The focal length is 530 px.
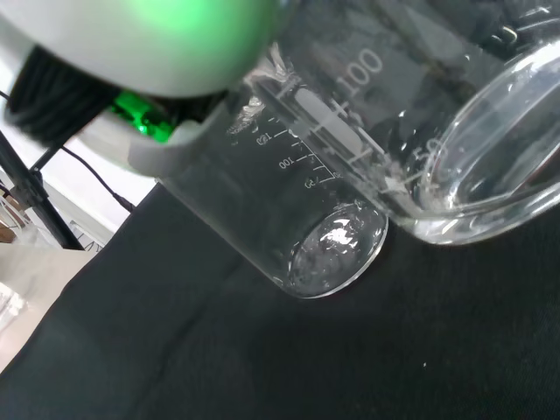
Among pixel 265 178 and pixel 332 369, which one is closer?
pixel 332 369

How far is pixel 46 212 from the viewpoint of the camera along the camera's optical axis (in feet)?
2.012

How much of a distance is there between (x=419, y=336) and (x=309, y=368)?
48 mm

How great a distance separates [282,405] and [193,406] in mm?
55

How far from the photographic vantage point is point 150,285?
1.190ft

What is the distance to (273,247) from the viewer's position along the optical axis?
250 millimetres

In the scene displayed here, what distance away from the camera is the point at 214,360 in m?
0.255

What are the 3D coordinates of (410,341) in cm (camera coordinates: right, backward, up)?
(4.4, -18.5, -4.5)

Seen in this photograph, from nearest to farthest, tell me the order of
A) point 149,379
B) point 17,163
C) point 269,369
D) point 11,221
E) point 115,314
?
point 269,369, point 149,379, point 115,314, point 17,163, point 11,221

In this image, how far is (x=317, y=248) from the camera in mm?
253

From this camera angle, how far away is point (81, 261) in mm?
520

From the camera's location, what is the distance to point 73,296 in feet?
1.468

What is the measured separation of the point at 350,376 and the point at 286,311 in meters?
0.056

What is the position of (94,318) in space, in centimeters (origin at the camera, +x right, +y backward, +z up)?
(-13.5, -38.7, -7.7)

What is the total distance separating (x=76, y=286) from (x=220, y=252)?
0.638 ft

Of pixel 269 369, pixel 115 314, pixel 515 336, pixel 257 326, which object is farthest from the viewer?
pixel 115 314

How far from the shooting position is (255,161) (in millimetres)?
251

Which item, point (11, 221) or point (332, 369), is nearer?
point (332, 369)

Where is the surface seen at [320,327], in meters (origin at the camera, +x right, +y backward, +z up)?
(0.016, -0.220, -0.048)

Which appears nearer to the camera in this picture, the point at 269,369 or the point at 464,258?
the point at 464,258

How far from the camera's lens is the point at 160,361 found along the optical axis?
28.7cm

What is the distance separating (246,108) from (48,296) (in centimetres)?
36.8

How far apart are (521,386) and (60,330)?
35.7 centimetres
